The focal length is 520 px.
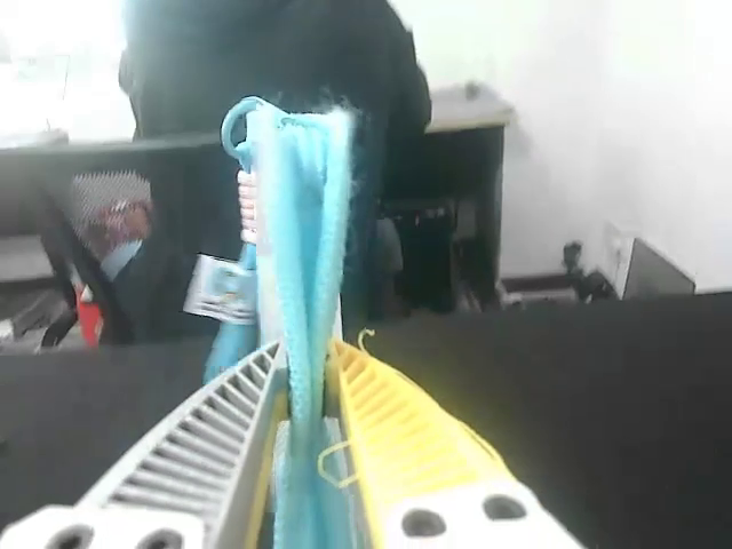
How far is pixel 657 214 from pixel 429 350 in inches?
34.14

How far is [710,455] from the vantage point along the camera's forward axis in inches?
15.27

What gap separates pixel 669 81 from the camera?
1.080 meters

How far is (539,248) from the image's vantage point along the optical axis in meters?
1.563

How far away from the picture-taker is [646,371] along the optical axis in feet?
1.623

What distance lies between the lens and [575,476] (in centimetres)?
38.4

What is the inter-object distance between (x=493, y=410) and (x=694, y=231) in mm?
825

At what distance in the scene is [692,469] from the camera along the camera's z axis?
1.240 ft

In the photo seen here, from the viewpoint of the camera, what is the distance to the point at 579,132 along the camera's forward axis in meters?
1.386

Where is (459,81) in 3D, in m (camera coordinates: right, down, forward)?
(0.333, -0.578, 1.632)

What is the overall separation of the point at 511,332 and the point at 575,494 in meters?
0.242

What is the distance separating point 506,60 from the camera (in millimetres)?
1524

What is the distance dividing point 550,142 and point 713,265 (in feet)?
1.984

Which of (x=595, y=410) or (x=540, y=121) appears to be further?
(x=540, y=121)

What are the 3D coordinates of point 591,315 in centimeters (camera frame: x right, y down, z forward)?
(28.0, 5.7, 61.1)

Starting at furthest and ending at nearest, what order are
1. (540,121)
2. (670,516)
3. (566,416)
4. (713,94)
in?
1. (540,121)
2. (713,94)
3. (566,416)
4. (670,516)

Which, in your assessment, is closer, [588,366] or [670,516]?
[670,516]

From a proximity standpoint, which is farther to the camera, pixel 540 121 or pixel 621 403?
pixel 540 121

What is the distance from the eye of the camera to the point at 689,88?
1.024 m

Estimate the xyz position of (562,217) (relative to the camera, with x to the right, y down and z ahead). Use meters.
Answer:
(0.600, -0.139, 1.494)

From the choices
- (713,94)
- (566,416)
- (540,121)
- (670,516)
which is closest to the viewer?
(670,516)

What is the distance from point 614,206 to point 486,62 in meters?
0.587

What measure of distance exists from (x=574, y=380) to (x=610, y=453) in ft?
0.326
